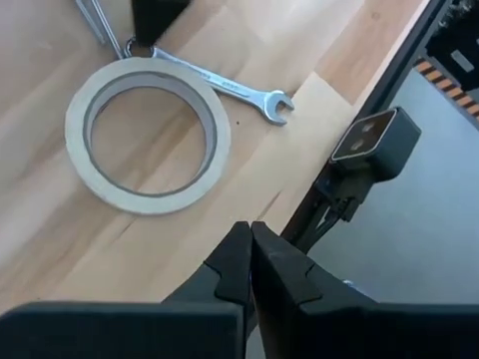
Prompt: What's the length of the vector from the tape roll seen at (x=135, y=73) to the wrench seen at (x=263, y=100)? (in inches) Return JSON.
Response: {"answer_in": 3.8}

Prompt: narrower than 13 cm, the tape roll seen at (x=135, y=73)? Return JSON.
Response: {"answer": true}

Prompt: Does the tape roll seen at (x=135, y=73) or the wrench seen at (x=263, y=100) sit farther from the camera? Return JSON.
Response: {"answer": "wrench"}

